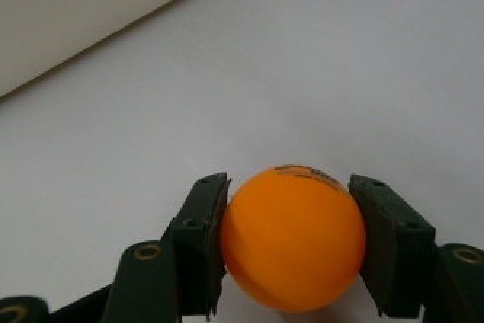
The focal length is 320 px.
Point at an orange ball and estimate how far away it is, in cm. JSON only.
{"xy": [294, 239], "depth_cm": 6.5}
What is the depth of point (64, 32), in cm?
16.5
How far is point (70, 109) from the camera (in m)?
0.169
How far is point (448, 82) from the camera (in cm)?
15.3
